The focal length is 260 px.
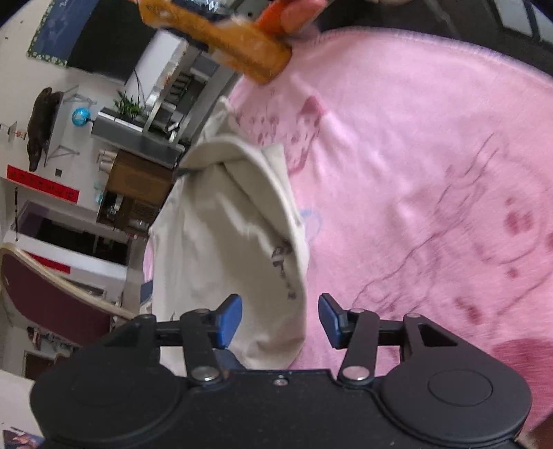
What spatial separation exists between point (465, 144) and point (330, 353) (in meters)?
0.159

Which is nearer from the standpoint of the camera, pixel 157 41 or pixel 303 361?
pixel 303 361

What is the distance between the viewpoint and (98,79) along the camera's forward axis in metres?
1.534

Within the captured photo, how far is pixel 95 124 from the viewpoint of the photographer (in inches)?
65.83

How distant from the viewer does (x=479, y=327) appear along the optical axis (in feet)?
0.304

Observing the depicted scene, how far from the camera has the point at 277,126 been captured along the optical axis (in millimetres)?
289

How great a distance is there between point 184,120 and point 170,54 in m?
0.651

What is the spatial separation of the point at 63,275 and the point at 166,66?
333.6cm

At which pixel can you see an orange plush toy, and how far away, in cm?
(221, 41), 27.6 cm

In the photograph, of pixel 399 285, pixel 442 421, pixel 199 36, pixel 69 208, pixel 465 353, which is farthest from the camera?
pixel 69 208

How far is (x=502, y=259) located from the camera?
0.303 ft

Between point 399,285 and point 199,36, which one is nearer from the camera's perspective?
point 399,285

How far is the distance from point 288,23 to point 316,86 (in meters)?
0.136

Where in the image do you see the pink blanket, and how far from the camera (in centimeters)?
(414,172), 14.5 centimeters

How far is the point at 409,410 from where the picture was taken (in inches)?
1.62

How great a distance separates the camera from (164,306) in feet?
1.384

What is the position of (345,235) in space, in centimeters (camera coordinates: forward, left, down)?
(17.5, -4.3, -0.3)

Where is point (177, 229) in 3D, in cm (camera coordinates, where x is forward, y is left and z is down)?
(46.5, 20.0, -2.0)

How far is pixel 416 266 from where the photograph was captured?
131mm
